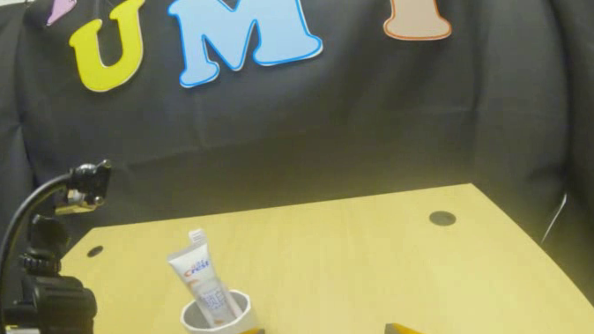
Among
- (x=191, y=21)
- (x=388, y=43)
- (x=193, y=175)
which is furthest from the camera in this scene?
(x=193, y=175)

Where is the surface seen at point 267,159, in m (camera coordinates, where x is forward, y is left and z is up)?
(0.680, 0.071, 0.020)

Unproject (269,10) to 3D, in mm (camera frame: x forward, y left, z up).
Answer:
(544, 70, 406)

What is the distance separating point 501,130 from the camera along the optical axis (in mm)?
528

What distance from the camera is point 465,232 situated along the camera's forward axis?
44.6 centimetres

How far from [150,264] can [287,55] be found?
58.7 cm

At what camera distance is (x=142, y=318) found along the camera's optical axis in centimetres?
35.4

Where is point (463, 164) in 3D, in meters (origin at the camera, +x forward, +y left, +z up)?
(0.605, -0.401, 0.021)

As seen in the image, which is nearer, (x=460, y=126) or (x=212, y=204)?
(x=460, y=126)

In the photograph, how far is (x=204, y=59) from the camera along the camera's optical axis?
625 millimetres

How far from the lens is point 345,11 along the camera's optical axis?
20.12 inches

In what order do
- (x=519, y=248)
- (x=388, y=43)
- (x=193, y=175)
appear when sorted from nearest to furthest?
(x=519, y=248)
(x=388, y=43)
(x=193, y=175)

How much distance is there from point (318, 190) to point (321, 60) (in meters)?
0.350

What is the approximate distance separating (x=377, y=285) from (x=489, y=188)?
1.455 ft

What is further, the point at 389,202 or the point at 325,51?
the point at 389,202

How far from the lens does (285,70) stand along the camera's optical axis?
592 millimetres

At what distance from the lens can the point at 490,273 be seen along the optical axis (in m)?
0.330

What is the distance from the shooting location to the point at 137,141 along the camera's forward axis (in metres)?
0.723

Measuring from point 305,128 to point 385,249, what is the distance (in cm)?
34.6

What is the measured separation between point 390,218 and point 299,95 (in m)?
0.357

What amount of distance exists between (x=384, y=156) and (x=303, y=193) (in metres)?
0.223

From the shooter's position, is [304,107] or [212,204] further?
[212,204]

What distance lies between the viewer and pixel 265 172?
0.693 m
